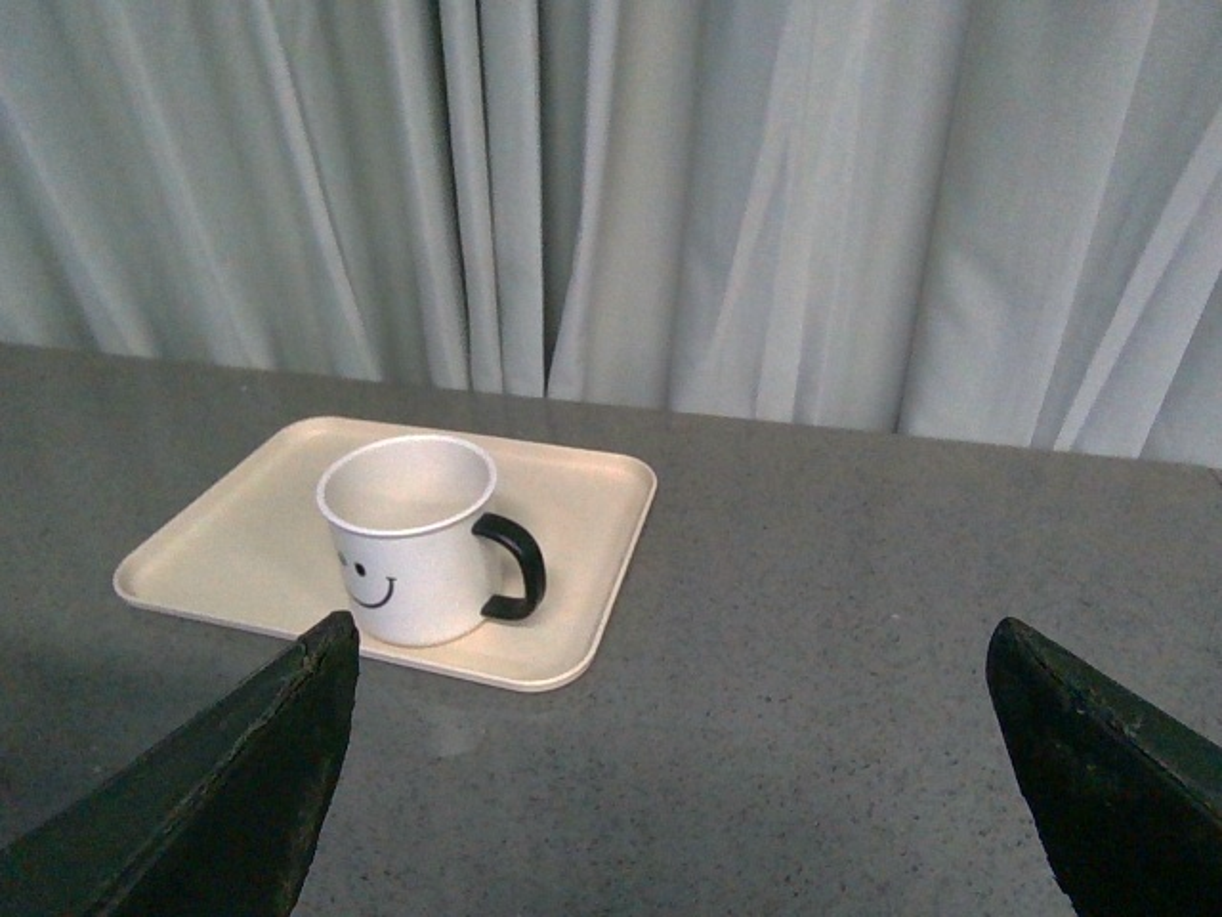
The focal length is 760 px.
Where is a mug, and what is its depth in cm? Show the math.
Location: (405, 497)
Endpoints: (400, 438), (462, 634)
Span in the image = sqrt((462 - 400)^2 + (634 - 438)^2) = 206 px
True span ≈ 12.1 cm
Depth = focal length * true span / span in the image = 760 * 12.1 / 206 = 44.6 cm
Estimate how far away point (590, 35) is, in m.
0.491
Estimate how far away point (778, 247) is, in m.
0.541
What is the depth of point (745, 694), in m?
0.395
